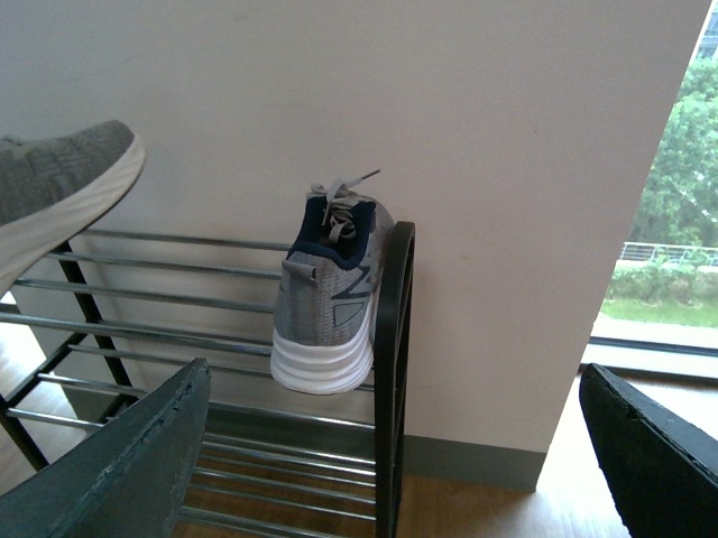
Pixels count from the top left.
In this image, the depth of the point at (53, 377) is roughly 64.1 centimetres.
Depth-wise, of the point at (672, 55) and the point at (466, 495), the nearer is the point at (672, 55).
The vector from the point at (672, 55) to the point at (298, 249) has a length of 40.4 centimetres.
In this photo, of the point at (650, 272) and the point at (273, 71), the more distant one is the point at (650, 272).
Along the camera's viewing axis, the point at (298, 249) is 29.2 centimetres out.
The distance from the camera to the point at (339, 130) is 50.4 centimetres.
